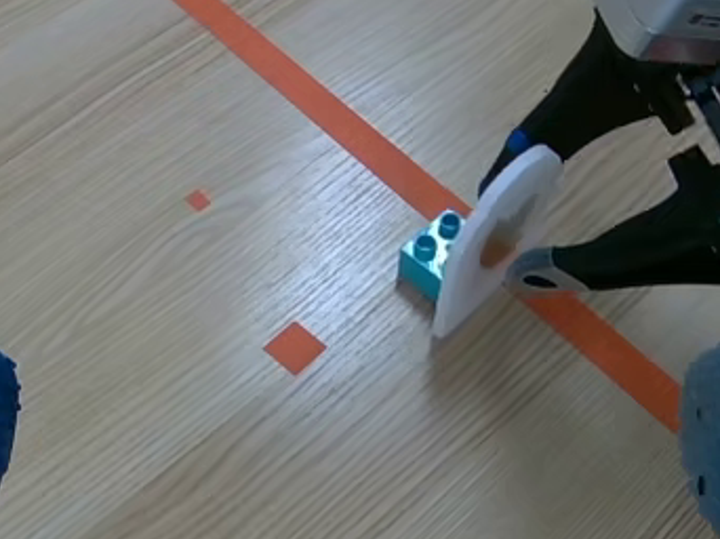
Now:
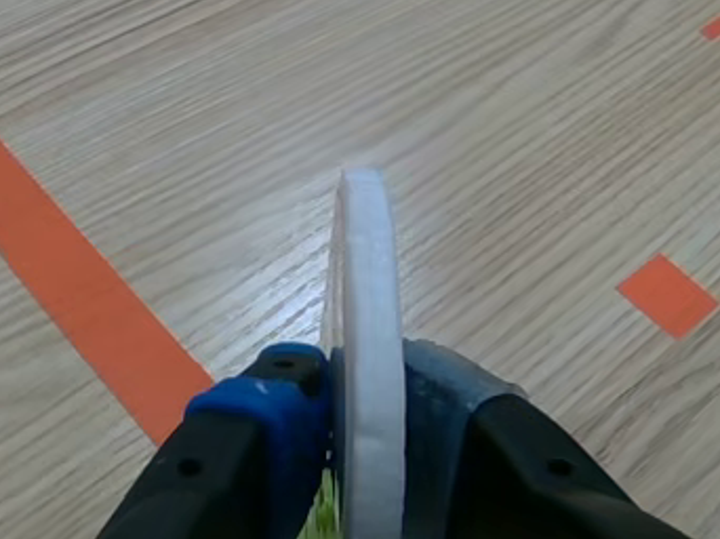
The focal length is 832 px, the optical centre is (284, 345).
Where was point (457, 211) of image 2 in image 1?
[505, 61]
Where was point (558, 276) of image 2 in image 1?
hidden
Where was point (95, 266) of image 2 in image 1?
[329, 96]
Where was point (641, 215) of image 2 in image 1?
hidden
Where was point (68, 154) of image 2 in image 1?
[302, 42]
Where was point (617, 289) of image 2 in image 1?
hidden
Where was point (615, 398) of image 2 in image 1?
hidden
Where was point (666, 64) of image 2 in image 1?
out of view
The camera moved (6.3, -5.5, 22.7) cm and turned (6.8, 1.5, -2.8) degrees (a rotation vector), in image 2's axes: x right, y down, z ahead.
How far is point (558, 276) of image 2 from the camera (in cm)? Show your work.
Same point in image 1: hidden, so can't triangulate
Depth by eye ≈ 21.0 cm
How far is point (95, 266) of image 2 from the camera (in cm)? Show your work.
Same point in image 1: (329, 96)
Lens distortion: small
With the camera's turn undone = (329, 96) rotated by (-6.8, -1.5, 2.8) degrees = (316, 202)
Disparity in x = 316 - 95 = 221 px
Pixels from centre = 316 - 284 = 32 px
Depth = (focal length · move right - pixels from centre · move ahead) / disparity = (832 · 6.3 - 32 · 22.7) / 221 = (5241.6 - 726.4) / 221 = 4515.2 / 221 = 20.4 cm
